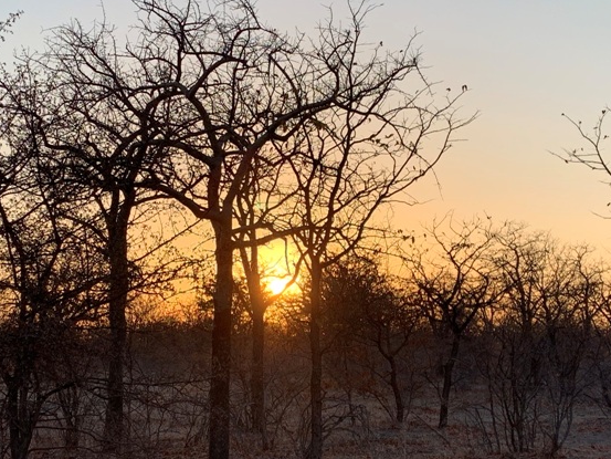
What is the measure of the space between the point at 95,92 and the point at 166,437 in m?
7.65

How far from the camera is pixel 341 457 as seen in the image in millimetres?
15796

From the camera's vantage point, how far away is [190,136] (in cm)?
1305

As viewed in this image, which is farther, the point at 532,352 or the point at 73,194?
the point at 532,352

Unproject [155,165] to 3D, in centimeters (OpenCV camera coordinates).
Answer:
(-214, -91, 1281)

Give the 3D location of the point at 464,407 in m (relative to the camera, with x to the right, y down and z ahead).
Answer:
(2.81, 3.14, 16.02)

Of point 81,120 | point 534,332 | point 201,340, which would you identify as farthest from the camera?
point 201,340

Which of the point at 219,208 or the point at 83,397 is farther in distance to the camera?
the point at 219,208

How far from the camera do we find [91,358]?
10.2 meters

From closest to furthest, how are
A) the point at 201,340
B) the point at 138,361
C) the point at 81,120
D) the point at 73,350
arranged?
1. the point at 73,350
2. the point at 81,120
3. the point at 138,361
4. the point at 201,340

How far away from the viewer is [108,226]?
436 inches

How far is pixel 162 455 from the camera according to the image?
14477mm

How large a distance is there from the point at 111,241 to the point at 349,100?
3950 mm

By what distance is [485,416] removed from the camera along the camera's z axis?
983 inches

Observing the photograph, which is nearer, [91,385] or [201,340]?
[91,385]

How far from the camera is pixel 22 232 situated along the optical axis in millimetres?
10011

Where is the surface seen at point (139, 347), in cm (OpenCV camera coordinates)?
(-266, 190, 1439)

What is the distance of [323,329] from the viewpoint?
68.9ft

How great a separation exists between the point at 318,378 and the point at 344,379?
448 inches

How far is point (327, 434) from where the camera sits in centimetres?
1236

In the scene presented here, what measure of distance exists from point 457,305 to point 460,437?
3.96 meters

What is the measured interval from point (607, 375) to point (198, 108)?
50.5 feet

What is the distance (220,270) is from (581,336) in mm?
9931
